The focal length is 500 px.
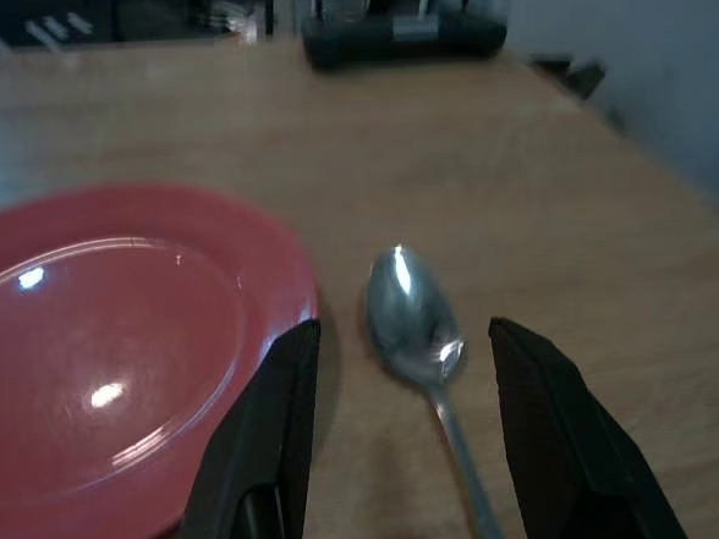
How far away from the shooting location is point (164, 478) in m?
0.159

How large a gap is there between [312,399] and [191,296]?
0.156 m

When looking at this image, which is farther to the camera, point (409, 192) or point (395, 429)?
point (409, 192)

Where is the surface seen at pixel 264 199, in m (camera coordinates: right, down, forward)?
(-0.056, -0.042, 0.294)

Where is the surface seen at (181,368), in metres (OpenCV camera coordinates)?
(-0.072, 0.040, 0.201)

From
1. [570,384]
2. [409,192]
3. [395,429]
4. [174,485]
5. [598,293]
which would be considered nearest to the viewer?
[570,384]

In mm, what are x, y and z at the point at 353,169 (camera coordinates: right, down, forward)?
(-4, -67, 329)

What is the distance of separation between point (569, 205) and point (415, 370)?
168mm

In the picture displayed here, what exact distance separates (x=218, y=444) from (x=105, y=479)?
0.394ft

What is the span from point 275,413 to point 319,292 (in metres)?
0.159

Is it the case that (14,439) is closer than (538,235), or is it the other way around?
(14,439)

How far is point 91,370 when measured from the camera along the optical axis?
0.656ft

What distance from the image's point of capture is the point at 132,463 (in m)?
0.168

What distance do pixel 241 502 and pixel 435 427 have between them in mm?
132

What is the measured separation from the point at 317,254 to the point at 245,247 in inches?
1.43

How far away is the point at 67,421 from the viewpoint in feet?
0.599

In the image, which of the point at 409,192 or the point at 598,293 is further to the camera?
the point at 409,192

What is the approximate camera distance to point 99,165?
325 mm

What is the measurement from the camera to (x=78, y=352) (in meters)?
0.207

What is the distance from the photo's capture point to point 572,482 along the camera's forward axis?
0.069 m

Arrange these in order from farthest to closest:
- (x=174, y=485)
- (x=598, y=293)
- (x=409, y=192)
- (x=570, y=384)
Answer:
(x=409, y=192)
(x=598, y=293)
(x=174, y=485)
(x=570, y=384)

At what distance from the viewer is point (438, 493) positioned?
0.166 metres

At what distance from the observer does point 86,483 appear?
0.162 meters
